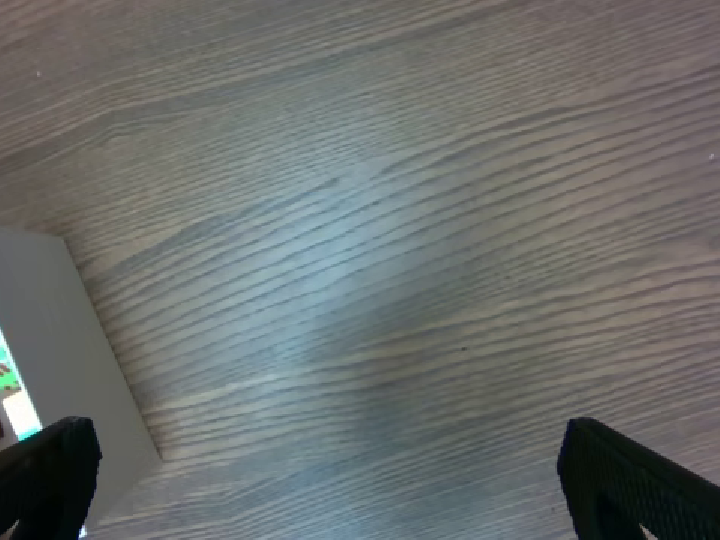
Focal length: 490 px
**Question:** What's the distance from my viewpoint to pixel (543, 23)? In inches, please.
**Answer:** Looks like 14.0 in.

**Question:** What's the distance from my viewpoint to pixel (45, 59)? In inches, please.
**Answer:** Looks like 13.9 in.

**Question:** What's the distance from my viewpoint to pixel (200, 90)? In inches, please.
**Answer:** Looks like 13.9 in.

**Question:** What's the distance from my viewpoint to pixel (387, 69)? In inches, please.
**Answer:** Looks like 14.0 in.

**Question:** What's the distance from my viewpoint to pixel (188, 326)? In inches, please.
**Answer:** Looks like 13.7 in.

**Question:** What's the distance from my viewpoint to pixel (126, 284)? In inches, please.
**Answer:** Looks like 13.7 in.

